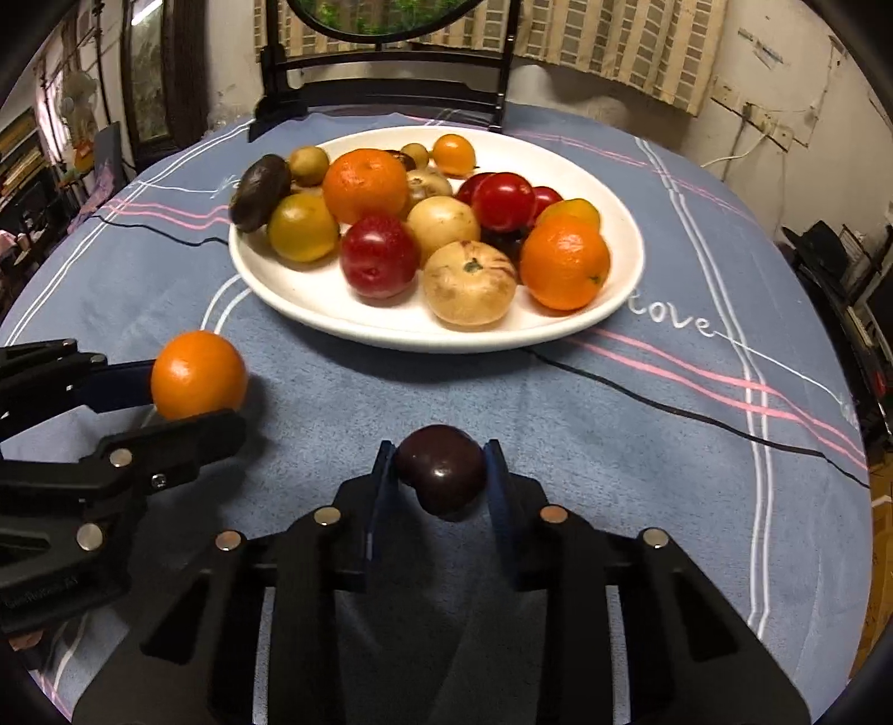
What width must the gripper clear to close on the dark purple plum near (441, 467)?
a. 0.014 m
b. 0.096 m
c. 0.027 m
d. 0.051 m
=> c
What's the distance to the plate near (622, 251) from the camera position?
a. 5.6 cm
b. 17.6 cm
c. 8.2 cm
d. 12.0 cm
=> b
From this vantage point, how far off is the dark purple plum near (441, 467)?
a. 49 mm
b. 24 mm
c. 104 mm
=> c
